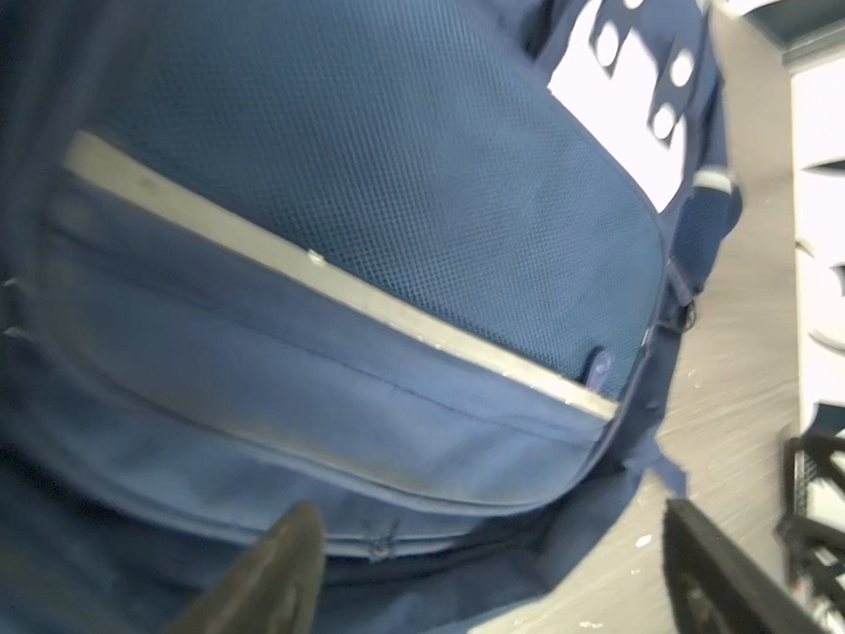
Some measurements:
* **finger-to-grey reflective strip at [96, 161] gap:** 4.8 inches
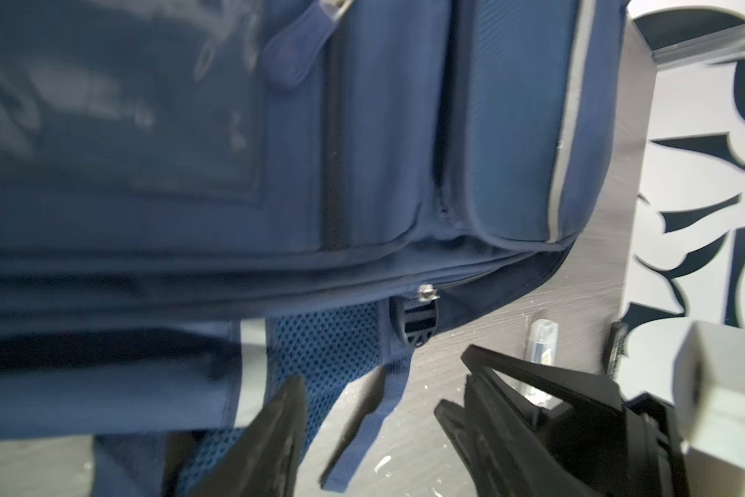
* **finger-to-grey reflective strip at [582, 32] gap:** 9.0 inches
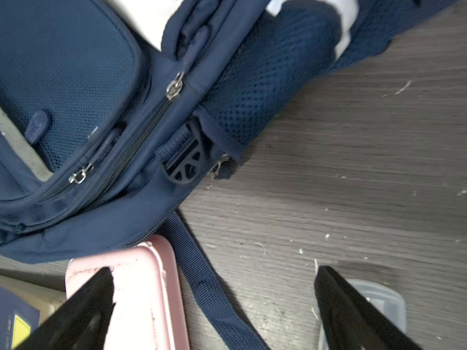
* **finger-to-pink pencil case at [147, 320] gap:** 4.3 inches
